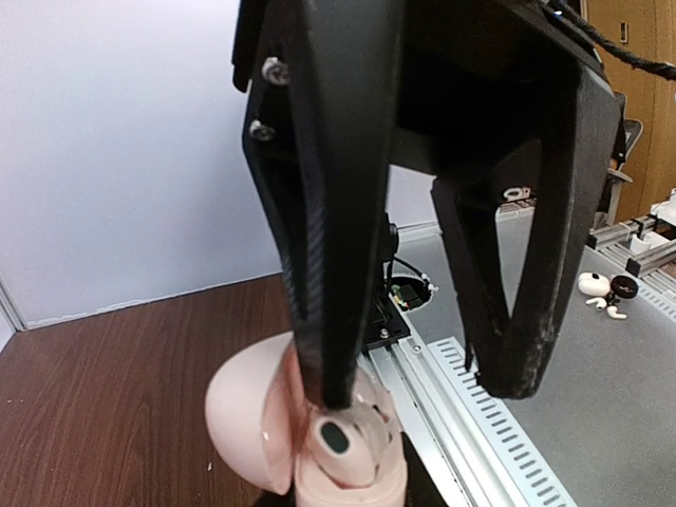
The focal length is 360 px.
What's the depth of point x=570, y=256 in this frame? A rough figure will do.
About 6 cm
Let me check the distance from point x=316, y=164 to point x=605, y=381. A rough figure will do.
About 44 cm
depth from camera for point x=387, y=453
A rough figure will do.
About 6 cm
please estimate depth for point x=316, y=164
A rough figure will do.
About 5 cm
